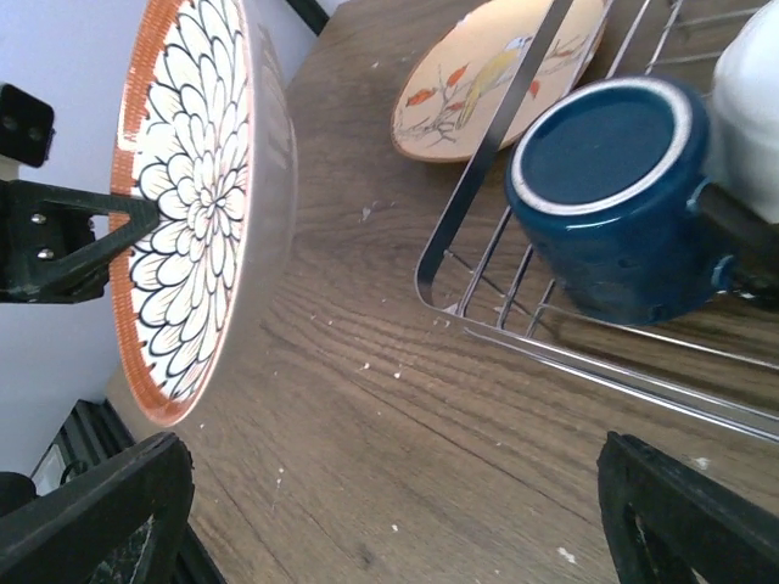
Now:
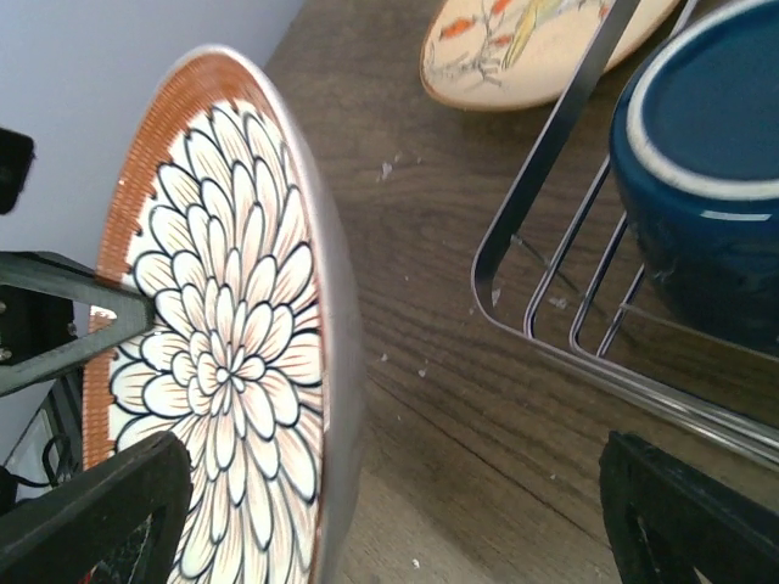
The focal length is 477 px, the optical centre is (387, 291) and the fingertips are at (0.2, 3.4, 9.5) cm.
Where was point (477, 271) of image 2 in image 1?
[419, 276]
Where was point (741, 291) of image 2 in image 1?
[598, 281]
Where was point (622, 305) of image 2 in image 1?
[540, 304]
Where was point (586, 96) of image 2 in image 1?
[494, 153]
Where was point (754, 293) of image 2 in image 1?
[604, 281]
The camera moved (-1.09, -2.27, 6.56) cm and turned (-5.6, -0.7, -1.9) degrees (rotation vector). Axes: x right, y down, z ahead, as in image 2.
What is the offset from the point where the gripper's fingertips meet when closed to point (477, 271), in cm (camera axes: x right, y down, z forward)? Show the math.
In image 1: (419, 276)
Lens distortion: small
Corrected for the turn = (419, 276) rotated by (5.6, 0.7, 1.9) degrees = (426, 230)
Parallax in x = 426 - 477 = -51 px
Pixels from centre = 426 - 387 = 39 px
Depth = (focal length * move right - pixels from centre * move ahead) / parallax = (477 * (-1.09) - 39 * 6.56) / (-51) = (-519.93 - 255.84) / (-51) = -775.77 / (-51) = 15.2 cm
Right of the camera = (x - centre x) * depth / focal length = (477 - 387) * 15.2 / 477 = 2.9 cm
Down from the camera = (y - centre y) * depth / focal length = (271 - 291) * 15.2 / 477 = -0.6 cm
From the fingertips = (right, down, depth) - fingertips = (2.9, -0.6, 15.2) - (0.2, 3.4, 9.5) = (2.7, -4.0, 5.7) cm
If I closed now, would that point be between the fingertips? no
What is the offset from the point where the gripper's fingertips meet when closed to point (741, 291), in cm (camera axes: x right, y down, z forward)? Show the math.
In image 1: (598, 281)
Lens distortion: small
Corrected for the turn = (598, 281) rotated by (5.6, 0.7, 1.9) degrees = (607, 241)
Parallax in x = 607 - 741 = -134 px
Pixels from centre = 607 - 387 = 220 px
Depth = (focal length * move right - pixels from centre * move ahead) / parallax = (477 * (-1.09) - 220 * 6.56) / (-134) = (-519.93 - 1443.2) / (-134) = -1963.13 / (-134) = 14.7 cm
Right of the camera ≈ 11.1 cm
Down from the camera ≈ 0.0 cm
From the fingertips = (right, down, depth) - fingertips = (11.1, 0.0, 14.7) - (0.2, 3.4, 9.5) = (10.9, -3.4, 5.2) cm
If I closed now, would that point be between the fingertips? no
